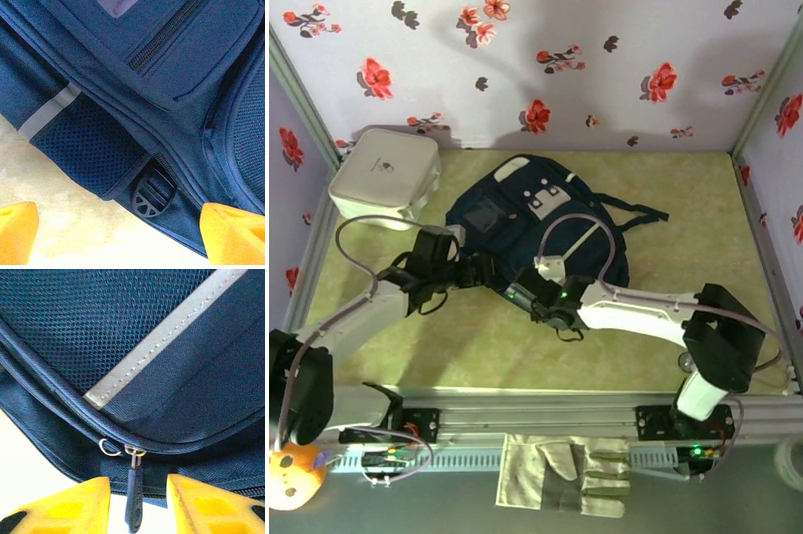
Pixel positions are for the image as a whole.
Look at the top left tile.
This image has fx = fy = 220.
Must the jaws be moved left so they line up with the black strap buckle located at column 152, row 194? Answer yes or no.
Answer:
no
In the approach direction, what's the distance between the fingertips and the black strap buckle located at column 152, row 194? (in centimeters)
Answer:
Around 5.4 cm forward.
